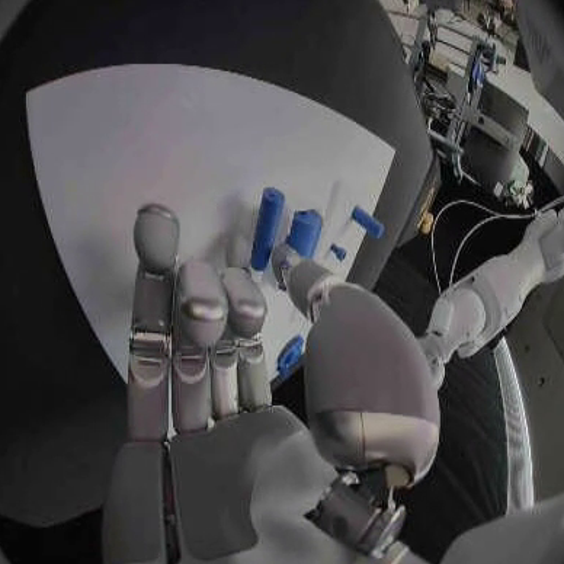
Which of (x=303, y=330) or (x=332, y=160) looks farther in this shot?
(x=303, y=330)

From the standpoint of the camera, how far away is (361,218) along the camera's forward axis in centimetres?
23.2

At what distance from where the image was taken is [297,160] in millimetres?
144

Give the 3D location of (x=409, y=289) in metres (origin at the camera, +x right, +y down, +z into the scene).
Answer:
(1.425, 0.056, 1.933)

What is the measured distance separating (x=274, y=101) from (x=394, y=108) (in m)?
0.212

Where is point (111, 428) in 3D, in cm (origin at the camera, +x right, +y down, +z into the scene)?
(-17.7, 12.1, 13.0)

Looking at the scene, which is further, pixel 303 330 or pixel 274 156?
pixel 303 330

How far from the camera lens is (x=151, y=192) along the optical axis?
8.5cm

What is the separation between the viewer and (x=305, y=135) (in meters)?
0.137

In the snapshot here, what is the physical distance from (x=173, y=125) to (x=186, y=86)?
1.7cm

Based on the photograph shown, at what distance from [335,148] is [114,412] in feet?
0.962

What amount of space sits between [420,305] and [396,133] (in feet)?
6.676

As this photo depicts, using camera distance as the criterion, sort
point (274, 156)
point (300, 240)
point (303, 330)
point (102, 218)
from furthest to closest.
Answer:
point (303, 330)
point (300, 240)
point (274, 156)
point (102, 218)

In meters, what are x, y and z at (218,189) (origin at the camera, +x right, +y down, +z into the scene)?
(-0.039, -0.047, 0.113)

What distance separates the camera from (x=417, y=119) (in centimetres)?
28.1

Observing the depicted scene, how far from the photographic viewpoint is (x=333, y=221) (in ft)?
0.737

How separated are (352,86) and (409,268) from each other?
258.7 cm

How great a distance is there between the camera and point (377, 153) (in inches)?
8.91

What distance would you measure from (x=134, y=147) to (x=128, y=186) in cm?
1.6

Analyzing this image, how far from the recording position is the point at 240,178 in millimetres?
120

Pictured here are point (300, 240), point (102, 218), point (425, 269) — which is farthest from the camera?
point (425, 269)

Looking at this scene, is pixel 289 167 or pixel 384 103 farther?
pixel 384 103

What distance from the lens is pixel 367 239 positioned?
366 millimetres
